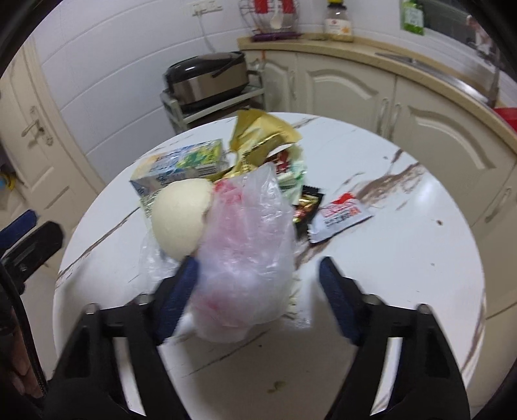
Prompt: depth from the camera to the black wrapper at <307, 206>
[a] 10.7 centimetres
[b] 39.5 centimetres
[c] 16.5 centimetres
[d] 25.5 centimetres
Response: [c]

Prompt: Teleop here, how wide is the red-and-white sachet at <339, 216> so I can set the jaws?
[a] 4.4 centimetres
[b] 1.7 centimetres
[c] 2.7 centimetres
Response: [c]

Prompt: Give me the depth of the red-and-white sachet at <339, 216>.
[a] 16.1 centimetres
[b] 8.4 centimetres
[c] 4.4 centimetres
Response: [a]

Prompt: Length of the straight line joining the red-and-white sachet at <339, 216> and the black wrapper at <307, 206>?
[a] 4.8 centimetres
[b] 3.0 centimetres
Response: [b]

